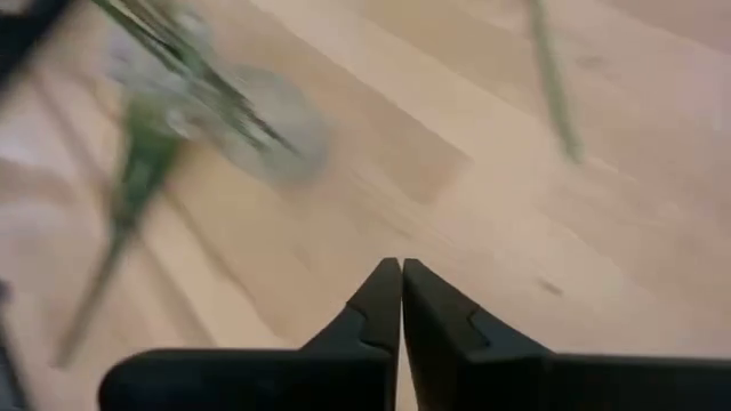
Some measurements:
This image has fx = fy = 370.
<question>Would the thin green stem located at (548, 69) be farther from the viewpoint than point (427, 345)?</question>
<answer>yes</answer>
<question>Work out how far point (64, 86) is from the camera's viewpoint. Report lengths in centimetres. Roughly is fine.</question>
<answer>47 cm</answer>
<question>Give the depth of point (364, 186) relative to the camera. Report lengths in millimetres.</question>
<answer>282 mm</answer>
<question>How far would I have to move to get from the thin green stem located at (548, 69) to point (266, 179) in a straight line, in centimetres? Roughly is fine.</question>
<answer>23 cm</answer>
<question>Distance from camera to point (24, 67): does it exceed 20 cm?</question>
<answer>yes</answer>
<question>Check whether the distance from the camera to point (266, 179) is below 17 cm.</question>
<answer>no</answer>
